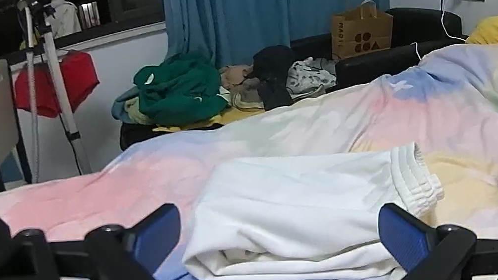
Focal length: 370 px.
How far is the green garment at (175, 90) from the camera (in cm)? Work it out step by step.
True size ≈ 39.4 cm
Opposite edges: (138, 100), (220, 79)
Size in the image = √((220 − 138)² + (100 − 79)²) = 85 px
Depth = focal length × true size ÷ size in the image = 370 × 39.4 ÷ 85 = 171.5 cm
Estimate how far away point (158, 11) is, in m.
1.957
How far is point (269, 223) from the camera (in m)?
0.464
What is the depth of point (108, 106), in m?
1.892
